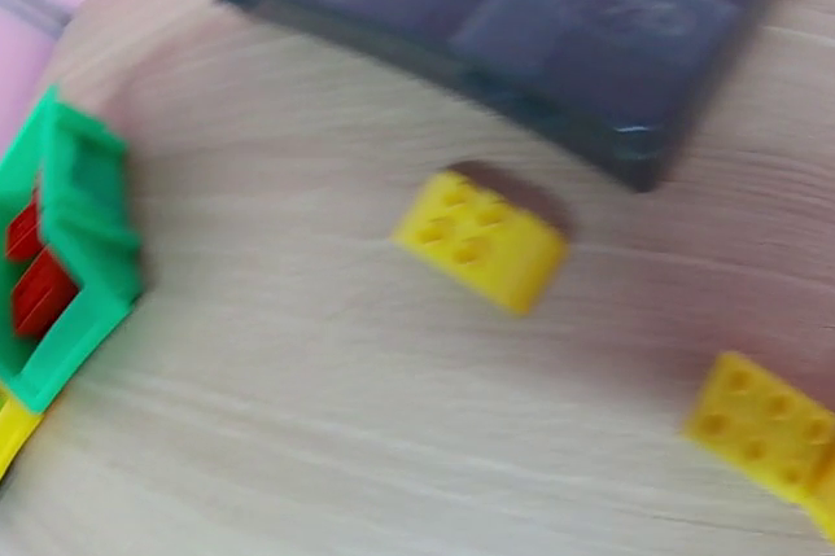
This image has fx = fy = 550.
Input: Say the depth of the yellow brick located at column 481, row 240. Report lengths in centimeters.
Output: About 19.0 cm
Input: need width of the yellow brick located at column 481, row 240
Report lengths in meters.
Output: About 0.033 m
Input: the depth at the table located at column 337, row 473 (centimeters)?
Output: About 21.8 cm
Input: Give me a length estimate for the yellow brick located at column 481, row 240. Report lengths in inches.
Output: About 2.3 in
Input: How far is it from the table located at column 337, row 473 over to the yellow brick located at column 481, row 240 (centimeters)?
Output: About 11.1 cm
